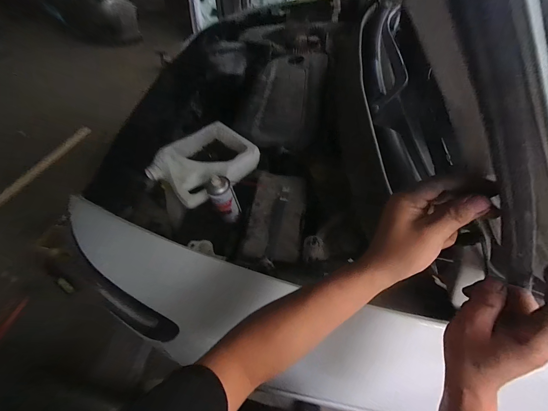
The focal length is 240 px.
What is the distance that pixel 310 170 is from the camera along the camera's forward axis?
2.390 ft

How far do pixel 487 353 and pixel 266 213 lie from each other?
1.671 ft

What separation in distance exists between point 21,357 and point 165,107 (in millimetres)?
979

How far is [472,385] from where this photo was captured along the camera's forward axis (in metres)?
0.23

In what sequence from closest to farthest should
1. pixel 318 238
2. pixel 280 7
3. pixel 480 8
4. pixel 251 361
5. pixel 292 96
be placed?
pixel 480 8, pixel 251 361, pixel 318 238, pixel 292 96, pixel 280 7

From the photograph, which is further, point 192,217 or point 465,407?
point 192,217

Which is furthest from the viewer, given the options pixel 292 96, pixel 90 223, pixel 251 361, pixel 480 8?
pixel 292 96

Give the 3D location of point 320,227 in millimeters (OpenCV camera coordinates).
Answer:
(127, 59, 647)

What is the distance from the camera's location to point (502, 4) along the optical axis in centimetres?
10.7

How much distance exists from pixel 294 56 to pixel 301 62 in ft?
0.25

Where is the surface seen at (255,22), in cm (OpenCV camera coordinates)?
(-10.2, -99.4, 129.0)

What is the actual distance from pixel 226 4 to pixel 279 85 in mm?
1636

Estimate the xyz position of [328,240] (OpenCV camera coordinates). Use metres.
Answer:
(0.148, 0.094, 0.645)

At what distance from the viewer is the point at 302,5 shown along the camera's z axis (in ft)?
4.31

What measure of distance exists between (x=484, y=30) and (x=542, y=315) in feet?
0.81

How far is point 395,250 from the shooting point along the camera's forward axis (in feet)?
0.76

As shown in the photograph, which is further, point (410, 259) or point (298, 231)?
point (298, 231)

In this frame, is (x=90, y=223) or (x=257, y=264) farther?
(x=90, y=223)

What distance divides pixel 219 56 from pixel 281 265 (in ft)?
3.29

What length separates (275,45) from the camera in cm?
123.3

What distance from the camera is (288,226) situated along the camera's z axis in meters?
0.66

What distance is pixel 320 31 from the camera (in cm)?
129.7

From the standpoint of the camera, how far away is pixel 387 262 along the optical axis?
9.34 inches
